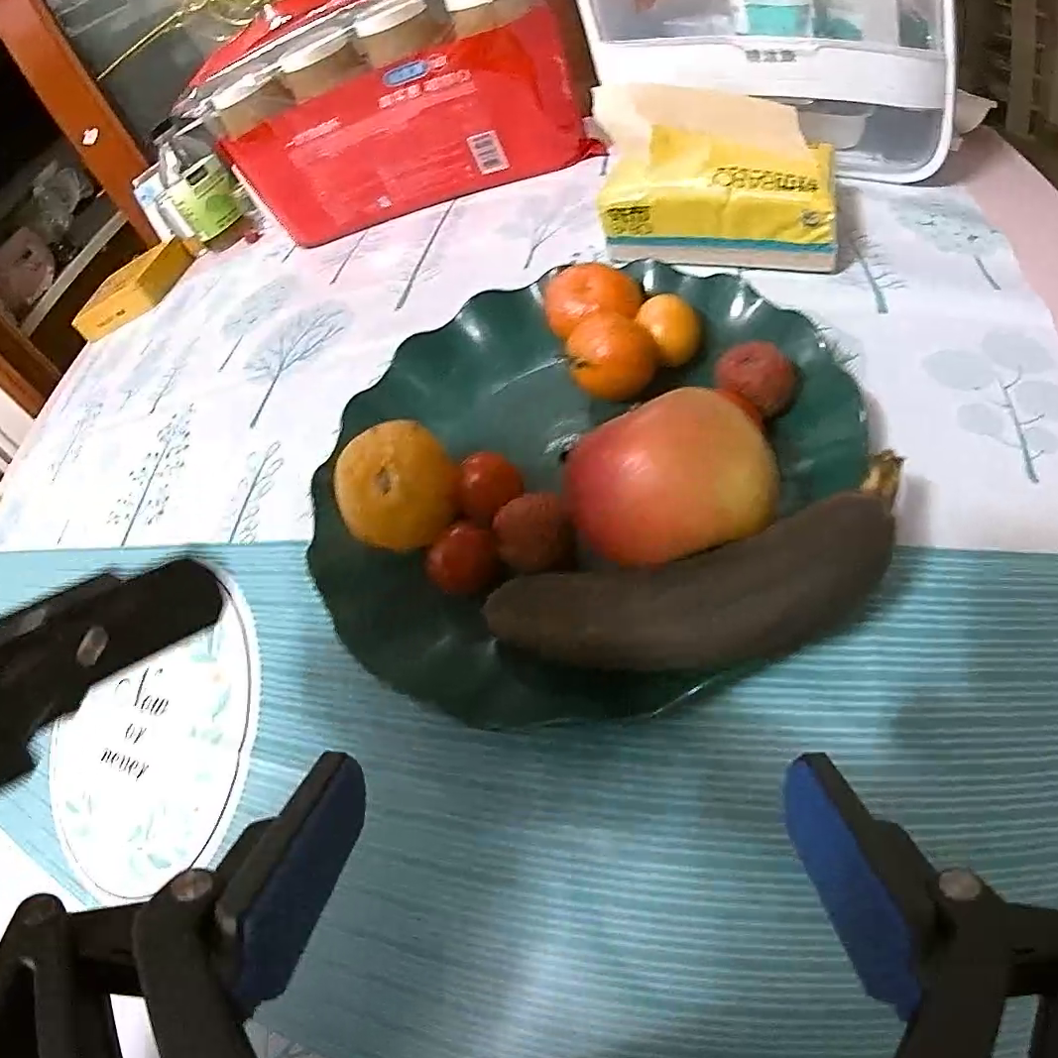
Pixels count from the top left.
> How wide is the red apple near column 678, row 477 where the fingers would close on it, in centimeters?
The span of the red apple near column 678, row 477 from edge to edge is 6.7 cm.
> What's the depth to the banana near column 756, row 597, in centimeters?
From the viewpoint of this photo, the banana near column 756, row 597 is 16.6 cm away.
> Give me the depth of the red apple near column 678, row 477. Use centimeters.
The red apple near column 678, row 477 appears at a camera distance of 17.5 cm.
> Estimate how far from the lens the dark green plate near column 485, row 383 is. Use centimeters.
From the lens, the dark green plate near column 485, row 383 is about 29.6 cm away.
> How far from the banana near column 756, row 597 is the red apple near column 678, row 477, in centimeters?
distance from the red apple near column 678, row 477 to the banana near column 756, row 597 is roughly 4.2 cm
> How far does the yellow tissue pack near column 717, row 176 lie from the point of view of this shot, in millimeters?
In this image, the depth of the yellow tissue pack near column 717, row 176 is roughly 263 mm.
